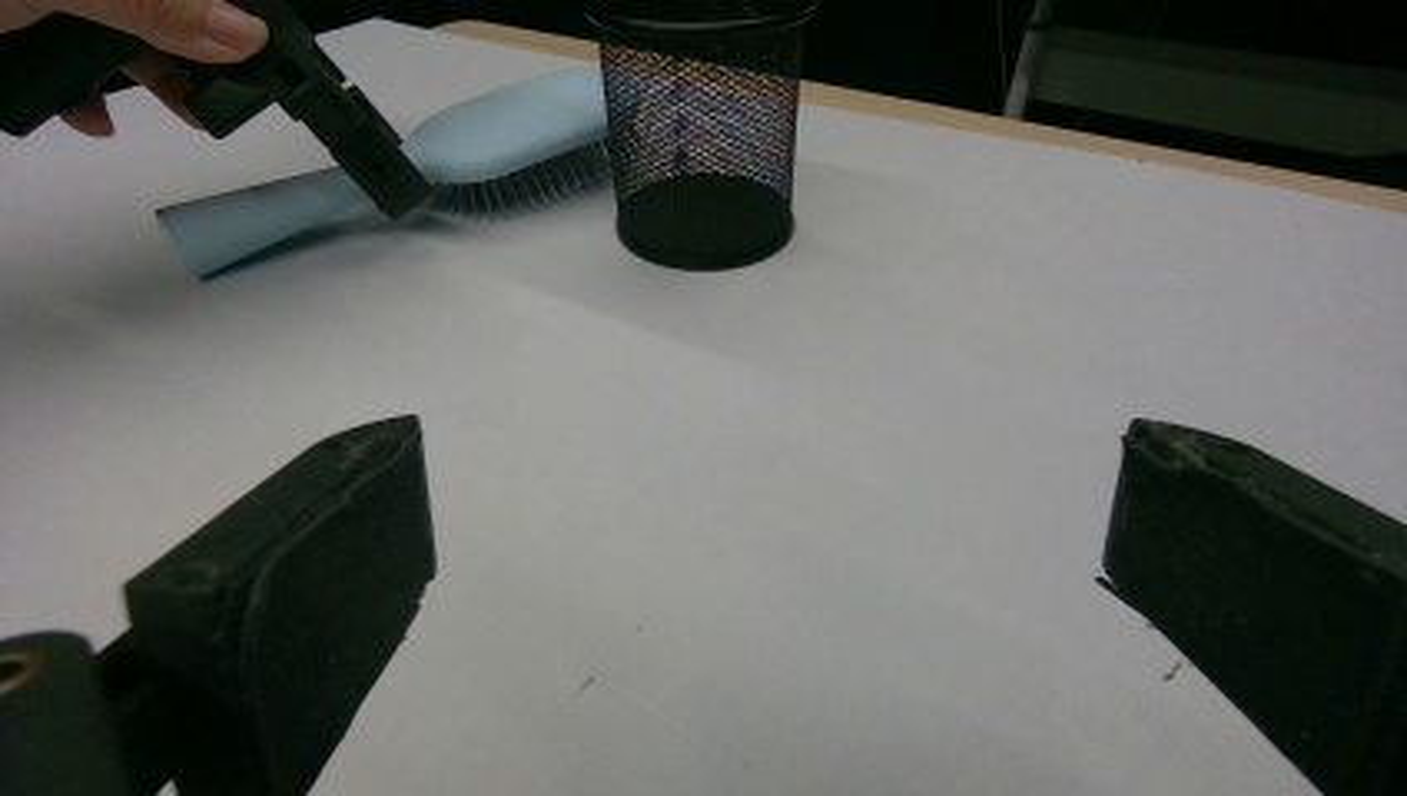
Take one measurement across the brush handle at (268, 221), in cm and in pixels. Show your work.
Actual span ≈ 2.4 cm
Endpoints: (253, 187), (278, 241)
Span in pixels = √((278 − 253)² + (241 − 187)²) = 60 px
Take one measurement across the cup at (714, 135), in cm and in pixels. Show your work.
Actual span ≈ 7.6 cm
Endpoints: (608, 135), (794, 135)
Span in pixels = 794 − 608 = 186 px
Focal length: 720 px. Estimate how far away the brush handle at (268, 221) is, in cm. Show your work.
Depth = focal length × actual span / span in pixels = 720 × 2.4 / 60 = 28.8 cm
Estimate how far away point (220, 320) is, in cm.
29.0
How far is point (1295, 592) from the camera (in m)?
0.068
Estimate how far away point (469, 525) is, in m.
0.212
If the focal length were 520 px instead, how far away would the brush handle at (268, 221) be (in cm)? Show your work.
Depth = focal length × actual span / span in pixels = 520 × 2.4 / 60 = 20.8 cm
